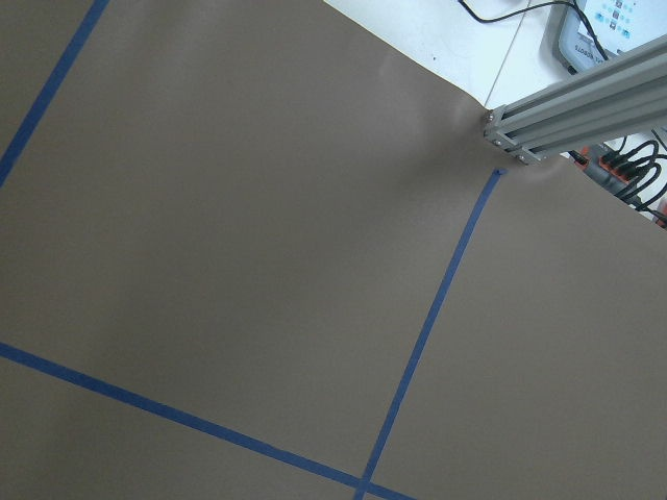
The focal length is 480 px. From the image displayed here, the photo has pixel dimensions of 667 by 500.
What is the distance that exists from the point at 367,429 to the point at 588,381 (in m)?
0.27

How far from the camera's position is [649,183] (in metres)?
0.68

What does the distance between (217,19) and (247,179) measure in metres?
0.14

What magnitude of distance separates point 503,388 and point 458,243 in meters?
0.17

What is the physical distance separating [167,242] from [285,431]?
20.2cm

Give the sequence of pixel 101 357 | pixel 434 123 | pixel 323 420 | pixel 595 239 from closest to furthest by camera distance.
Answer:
pixel 101 357 < pixel 323 420 < pixel 434 123 < pixel 595 239

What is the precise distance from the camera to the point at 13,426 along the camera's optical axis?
381 millimetres

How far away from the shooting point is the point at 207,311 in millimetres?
427

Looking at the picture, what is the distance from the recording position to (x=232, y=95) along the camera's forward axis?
0.43 m

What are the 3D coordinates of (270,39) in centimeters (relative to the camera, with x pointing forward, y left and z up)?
(44.5, 5.8, 19.6)

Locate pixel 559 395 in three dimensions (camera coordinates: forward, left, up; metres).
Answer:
(0.541, -0.252, -0.159)

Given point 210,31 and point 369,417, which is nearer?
point 210,31

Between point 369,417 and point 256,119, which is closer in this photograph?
point 256,119

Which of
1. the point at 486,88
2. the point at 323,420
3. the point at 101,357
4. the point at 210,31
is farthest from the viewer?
the point at 486,88

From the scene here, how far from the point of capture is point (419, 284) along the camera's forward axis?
0.49 meters

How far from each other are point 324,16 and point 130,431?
41.3cm

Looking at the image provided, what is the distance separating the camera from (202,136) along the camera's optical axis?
42.7cm

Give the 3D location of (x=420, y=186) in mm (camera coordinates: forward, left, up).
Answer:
(490, -87, 67)

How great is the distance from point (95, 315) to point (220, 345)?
4.15 inches

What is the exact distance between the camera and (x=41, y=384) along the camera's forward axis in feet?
1.27

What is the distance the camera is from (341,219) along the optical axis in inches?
18.32

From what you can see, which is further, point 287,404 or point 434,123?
point 434,123

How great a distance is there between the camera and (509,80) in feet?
2.11
